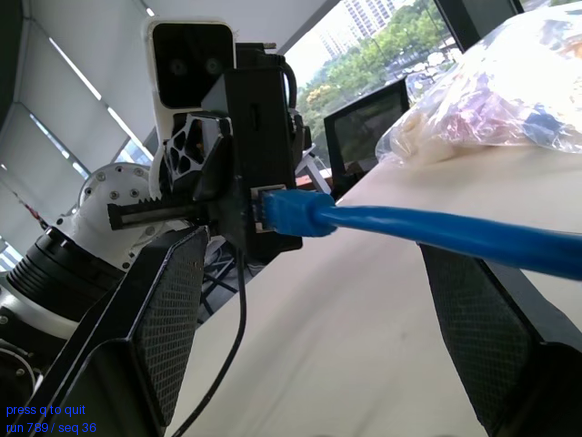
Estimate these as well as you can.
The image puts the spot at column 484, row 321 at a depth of 7.0 cm.
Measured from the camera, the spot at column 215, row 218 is 15.6 cm away.
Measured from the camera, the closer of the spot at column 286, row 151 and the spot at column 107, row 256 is the spot at column 286, row 151.
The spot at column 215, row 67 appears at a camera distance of 17.6 cm.
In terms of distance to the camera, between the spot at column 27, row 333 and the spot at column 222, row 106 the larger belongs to the spot at column 27, row 333.
